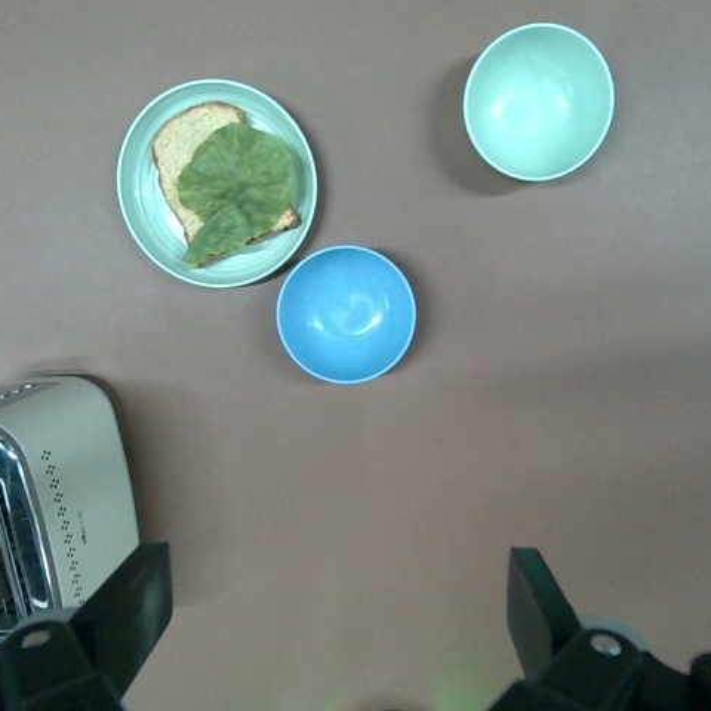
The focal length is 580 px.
Input: How wide is the blue bowl at pixel 345,313, so I know how far to open the claw? In cm, please. A rough figure will do. Format: JSON
Output: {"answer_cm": 14}
Input: how wide the mint bowl at pixel 538,101 is? In cm, please. A rough figure will do. Format: JSON
Output: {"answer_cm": 14}
Input: Estimate how far from the lens the plate is. In cm, please. A rough figure will do. Format: JSON
Output: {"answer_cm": 57}
Input: Depth to the blue bowl at pixel 345,313, please. In cm, please. A rough figure will do. Format: JSON
Output: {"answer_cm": 60}
